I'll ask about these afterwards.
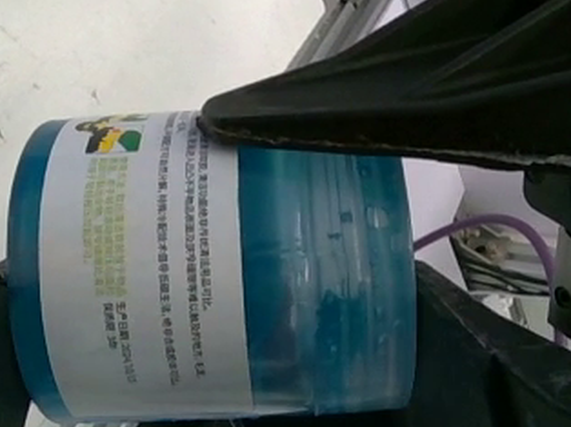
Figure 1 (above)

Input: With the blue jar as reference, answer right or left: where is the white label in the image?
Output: left
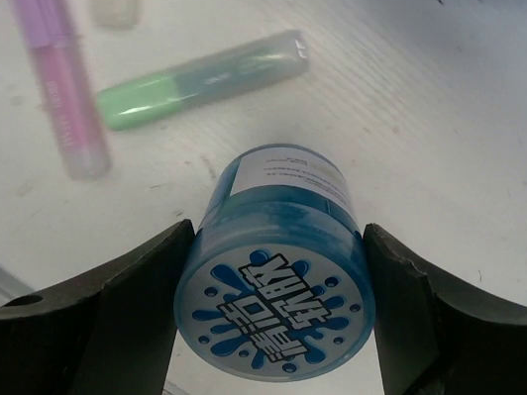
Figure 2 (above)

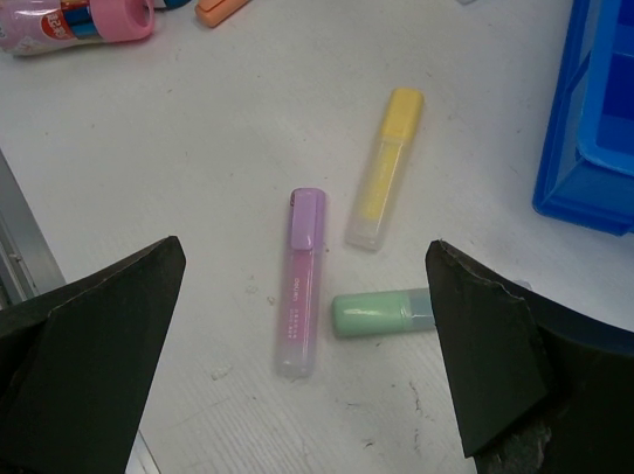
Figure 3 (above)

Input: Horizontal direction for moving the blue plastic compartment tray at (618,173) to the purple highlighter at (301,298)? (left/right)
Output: left
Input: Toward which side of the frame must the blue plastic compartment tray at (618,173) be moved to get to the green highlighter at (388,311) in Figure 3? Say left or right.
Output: left
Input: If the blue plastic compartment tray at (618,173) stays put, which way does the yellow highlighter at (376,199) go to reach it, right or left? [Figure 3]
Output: right
